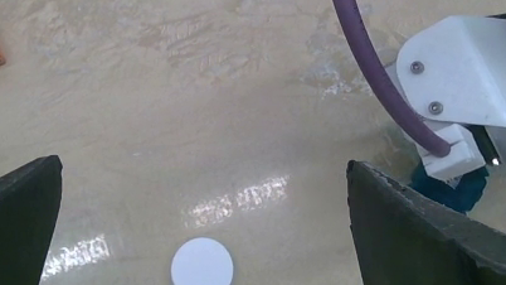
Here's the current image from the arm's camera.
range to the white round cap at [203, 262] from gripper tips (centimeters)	17.8
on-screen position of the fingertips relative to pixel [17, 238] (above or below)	above
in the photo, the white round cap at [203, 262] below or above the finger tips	below
